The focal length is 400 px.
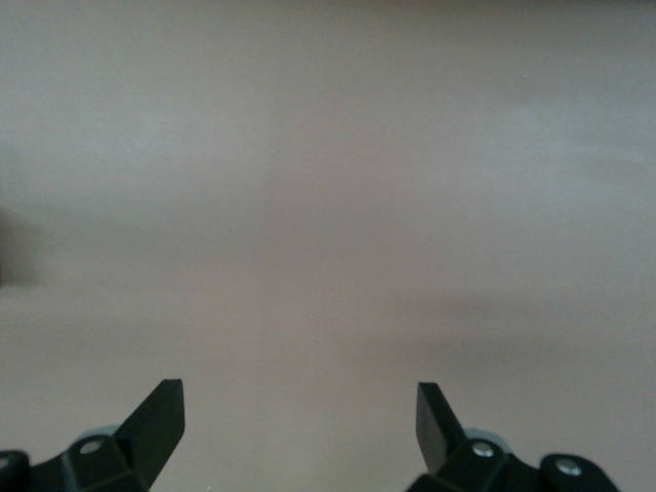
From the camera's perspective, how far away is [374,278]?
588 millimetres

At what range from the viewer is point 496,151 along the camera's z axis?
57.0 centimetres

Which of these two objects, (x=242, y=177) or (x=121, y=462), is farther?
(x=242, y=177)

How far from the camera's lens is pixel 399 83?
552mm

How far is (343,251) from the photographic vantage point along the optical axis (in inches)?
22.87

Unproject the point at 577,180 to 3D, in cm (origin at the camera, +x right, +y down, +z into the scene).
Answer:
(36.5, -9.9, 58.1)

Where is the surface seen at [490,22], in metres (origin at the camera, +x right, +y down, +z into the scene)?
(0.222, -0.314, 0.546)

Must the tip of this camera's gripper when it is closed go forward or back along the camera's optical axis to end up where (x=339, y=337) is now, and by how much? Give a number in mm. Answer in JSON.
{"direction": "forward", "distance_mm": 434}

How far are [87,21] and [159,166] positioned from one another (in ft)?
0.685

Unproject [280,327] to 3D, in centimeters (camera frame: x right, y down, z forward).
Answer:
(-7.5, 11.9, 59.2)

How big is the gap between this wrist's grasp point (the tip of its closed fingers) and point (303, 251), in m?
0.419

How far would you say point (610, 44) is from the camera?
55.7 centimetres

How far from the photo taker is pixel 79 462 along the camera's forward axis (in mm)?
101

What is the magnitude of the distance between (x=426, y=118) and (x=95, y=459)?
0.553m

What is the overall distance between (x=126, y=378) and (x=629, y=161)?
81.7cm

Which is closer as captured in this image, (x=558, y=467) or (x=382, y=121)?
(x=558, y=467)

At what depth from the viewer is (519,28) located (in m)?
0.549

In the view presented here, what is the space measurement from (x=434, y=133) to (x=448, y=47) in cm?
11.9

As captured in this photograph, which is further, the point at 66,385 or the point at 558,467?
the point at 66,385

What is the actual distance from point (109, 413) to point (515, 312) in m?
0.639

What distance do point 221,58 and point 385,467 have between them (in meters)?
0.661

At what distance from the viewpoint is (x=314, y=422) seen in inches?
24.20

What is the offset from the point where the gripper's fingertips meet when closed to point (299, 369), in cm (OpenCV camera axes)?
(-3.6, 12.5, 43.8)

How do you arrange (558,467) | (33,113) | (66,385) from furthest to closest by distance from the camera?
1. (66,385)
2. (33,113)
3. (558,467)

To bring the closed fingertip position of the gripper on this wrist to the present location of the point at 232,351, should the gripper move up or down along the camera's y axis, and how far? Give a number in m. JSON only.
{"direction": "down", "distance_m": 0.095}

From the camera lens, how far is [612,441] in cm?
64.0

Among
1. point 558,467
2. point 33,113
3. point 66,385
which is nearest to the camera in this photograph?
point 558,467
